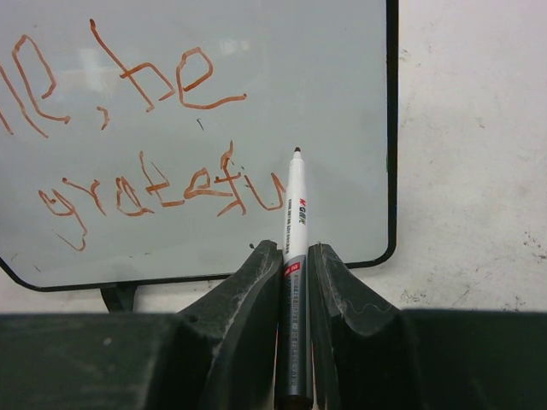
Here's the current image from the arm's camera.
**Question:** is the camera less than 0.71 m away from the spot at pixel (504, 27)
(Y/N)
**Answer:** Y.

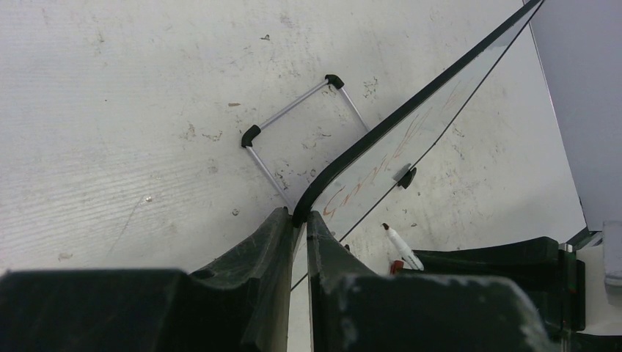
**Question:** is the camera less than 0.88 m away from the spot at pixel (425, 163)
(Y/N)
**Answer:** Y.

